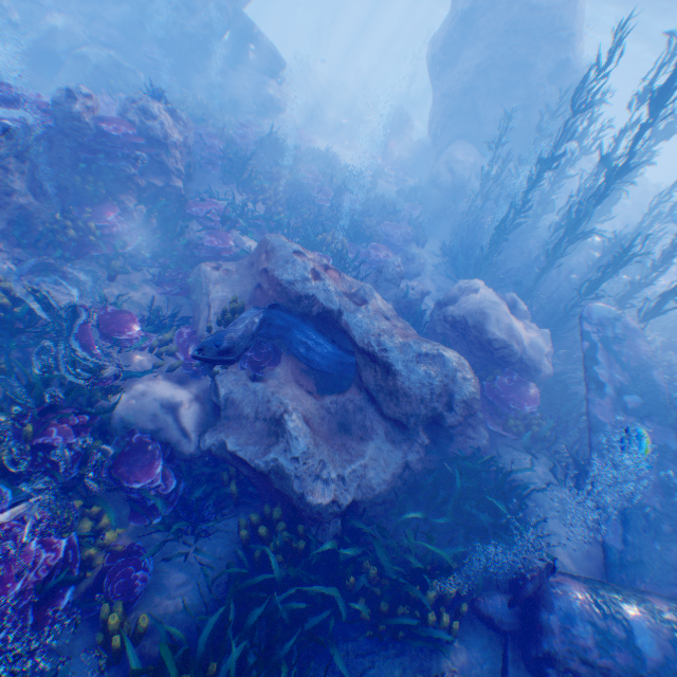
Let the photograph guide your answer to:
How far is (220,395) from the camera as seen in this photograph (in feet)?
21.0

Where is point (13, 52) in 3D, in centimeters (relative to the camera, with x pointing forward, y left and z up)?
(1418, 1363, 1199)

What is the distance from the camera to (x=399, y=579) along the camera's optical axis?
507 centimetres

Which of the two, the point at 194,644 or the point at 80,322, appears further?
the point at 80,322

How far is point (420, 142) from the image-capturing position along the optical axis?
23422 millimetres

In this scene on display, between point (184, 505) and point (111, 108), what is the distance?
14.5 meters

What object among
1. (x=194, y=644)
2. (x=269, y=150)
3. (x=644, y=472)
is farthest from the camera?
(x=269, y=150)

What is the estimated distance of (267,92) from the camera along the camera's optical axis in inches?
757

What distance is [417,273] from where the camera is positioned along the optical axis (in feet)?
43.4

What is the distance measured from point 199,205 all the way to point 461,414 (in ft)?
28.7

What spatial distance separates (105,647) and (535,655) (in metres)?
5.56

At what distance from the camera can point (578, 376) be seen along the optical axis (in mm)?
9805

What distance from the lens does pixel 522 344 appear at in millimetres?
8445

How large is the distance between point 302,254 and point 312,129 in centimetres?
2763

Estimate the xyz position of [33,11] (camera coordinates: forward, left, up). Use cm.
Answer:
(1564, 1410, 1513)

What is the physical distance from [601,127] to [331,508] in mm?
18137

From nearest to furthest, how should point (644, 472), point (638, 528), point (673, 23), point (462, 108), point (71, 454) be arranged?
1. point (71, 454)
2. point (638, 528)
3. point (644, 472)
4. point (462, 108)
5. point (673, 23)

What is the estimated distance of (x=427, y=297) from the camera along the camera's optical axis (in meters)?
12.9

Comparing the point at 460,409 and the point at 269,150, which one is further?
the point at 269,150

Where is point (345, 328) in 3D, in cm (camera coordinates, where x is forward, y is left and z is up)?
(680, -14, 20)

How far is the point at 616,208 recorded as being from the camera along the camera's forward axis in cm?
2234

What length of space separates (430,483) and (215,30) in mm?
22524
